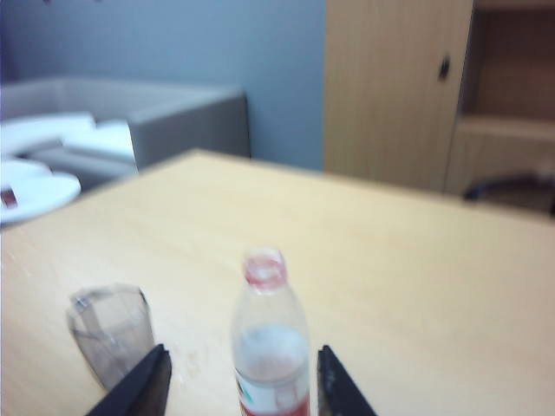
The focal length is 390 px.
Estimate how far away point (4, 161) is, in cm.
218.8
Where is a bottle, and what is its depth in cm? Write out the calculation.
Position in the image: (269, 328)
Edge pixels: (231, 333), (307, 331)
Size in pixels = sqrt((307 - 231)**2 + (333 - 331)**2) = 76 px
True size ~ 6.1 cm
Depth = focal length * true size / size in pixels = 390 * 6.1 / 76 = 31.3 cm
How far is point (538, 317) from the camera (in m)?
0.543
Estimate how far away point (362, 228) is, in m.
0.789
